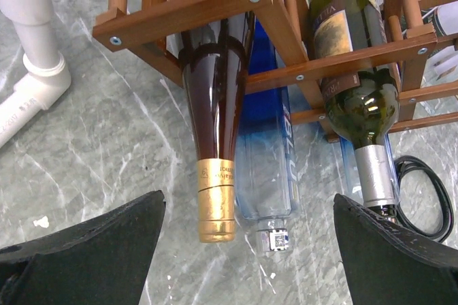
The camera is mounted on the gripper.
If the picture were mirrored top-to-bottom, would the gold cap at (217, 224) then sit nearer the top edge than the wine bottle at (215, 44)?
yes
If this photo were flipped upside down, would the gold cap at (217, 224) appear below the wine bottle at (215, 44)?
no
